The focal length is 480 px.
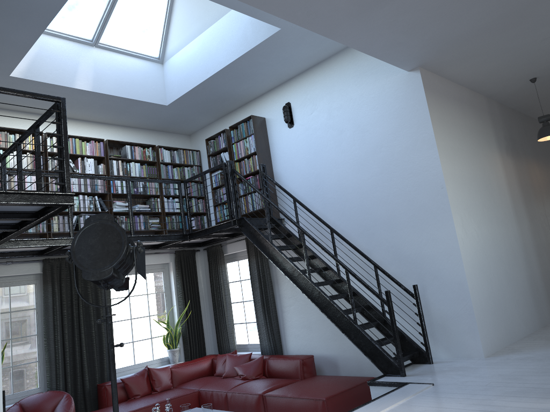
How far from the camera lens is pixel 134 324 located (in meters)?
7.39

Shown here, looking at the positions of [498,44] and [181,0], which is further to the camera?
[181,0]

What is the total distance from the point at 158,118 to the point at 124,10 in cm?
184

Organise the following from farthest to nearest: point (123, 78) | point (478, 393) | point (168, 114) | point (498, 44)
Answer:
1. point (168, 114)
2. point (123, 78)
3. point (498, 44)
4. point (478, 393)

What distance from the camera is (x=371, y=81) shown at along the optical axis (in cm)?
608

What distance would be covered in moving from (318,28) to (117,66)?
3.69 meters

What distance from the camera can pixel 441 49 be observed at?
206 inches

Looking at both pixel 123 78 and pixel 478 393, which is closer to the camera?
pixel 478 393

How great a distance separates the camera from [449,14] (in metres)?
4.54

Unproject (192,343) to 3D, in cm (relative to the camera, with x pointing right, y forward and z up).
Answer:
(-135, 773, -254)

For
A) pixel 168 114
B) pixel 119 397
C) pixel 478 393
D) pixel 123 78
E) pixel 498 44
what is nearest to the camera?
pixel 478 393

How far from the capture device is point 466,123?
623cm

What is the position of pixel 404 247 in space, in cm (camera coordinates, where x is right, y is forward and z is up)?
(154, 565, -71)

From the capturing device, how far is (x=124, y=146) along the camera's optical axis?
25.0 feet

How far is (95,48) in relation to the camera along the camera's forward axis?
6.75 metres

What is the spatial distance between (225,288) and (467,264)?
402cm

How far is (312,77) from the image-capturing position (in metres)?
6.79

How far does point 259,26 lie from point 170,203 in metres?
3.38

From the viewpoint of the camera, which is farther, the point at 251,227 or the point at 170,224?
the point at 170,224

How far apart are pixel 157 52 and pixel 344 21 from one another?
3.92 metres

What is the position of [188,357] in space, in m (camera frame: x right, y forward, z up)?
(-1.38, 7.62, -2.73)

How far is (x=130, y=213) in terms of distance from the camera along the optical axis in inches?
260

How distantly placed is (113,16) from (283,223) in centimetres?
377
